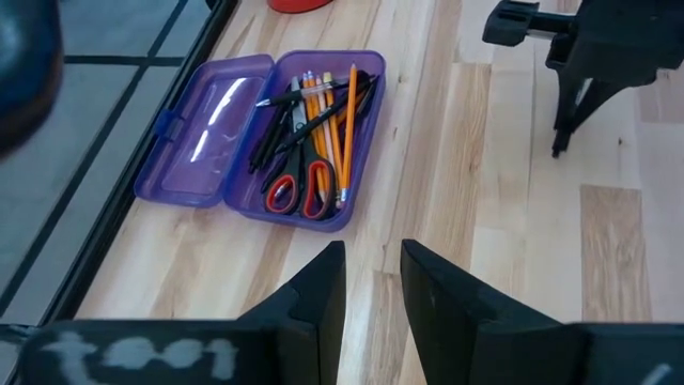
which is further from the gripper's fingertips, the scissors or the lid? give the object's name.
the lid
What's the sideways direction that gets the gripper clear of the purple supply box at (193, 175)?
right
